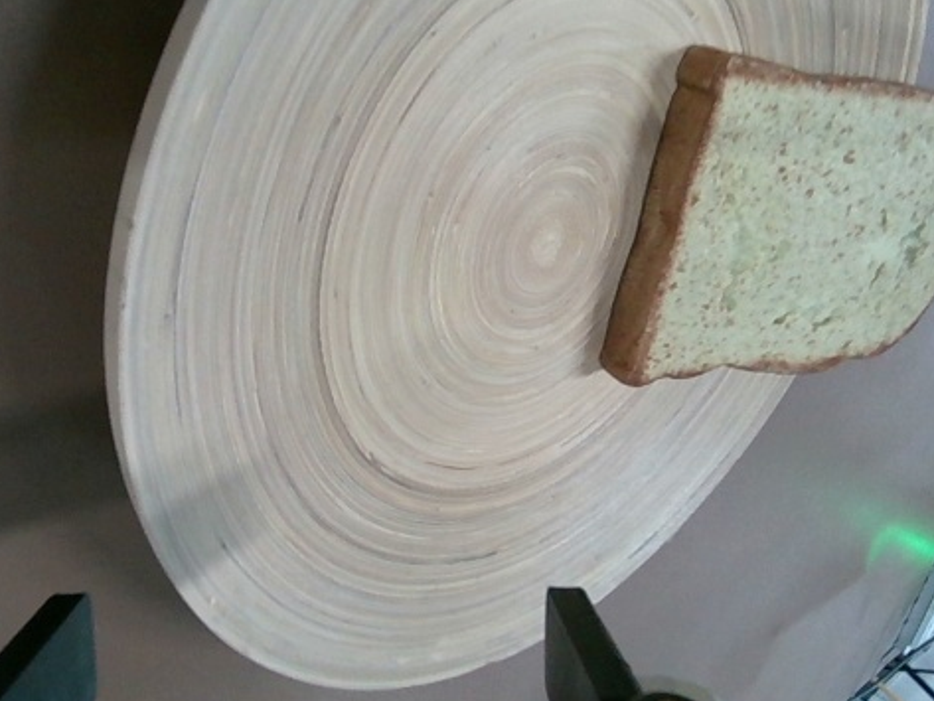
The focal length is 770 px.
Would the gripper fingertips be able to reach the round light-wood plate near (376,437) by moving at most 4.4 centimeters in a straight line? -> no
If the robot picked up the bread, would it need to carry it left or right to reach the round light-wood plate near (376,437)? -> left
In the picture, does the path from the round light-wood plate near (376,437) to the bread go down or up? -> up
